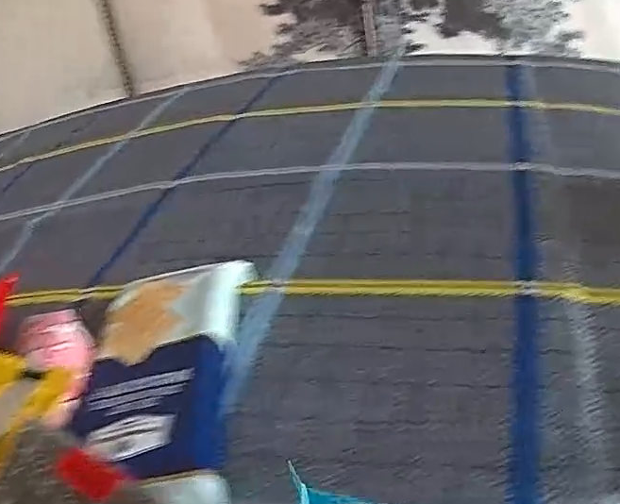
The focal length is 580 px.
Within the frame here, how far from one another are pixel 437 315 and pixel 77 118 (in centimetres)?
52.3

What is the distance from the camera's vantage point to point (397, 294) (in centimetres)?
23.1

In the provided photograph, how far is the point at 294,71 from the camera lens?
536mm

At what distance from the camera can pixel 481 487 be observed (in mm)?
149

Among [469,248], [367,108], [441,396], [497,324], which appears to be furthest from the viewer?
[367,108]

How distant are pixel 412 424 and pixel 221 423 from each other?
2.60 inches

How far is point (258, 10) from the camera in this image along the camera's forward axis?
97.6cm

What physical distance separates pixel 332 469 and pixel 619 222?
184 millimetres

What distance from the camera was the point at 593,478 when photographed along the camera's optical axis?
0.470 feet

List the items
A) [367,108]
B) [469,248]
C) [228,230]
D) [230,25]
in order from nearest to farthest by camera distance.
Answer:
[469,248] < [228,230] < [367,108] < [230,25]

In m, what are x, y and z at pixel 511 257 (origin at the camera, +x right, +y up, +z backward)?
(0.085, 0.000, -0.238)

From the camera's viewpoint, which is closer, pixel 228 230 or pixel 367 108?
pixel 228 230

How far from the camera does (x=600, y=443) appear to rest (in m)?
0.152

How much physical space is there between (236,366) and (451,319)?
0.082 m

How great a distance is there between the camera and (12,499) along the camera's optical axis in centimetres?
13.3

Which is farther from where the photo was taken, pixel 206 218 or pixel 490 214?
pixel 206 218

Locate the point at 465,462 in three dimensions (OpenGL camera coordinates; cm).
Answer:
(4.6, -6.1, -15.8)

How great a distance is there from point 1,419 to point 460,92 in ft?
1.216

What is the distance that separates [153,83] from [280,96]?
732 mm

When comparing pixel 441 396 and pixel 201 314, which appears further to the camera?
pixel 201 314

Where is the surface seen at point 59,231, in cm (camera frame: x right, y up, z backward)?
(-16.2, 2.2, -35.6)

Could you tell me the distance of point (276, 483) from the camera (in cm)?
16.6

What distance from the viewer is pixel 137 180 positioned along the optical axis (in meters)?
0.390
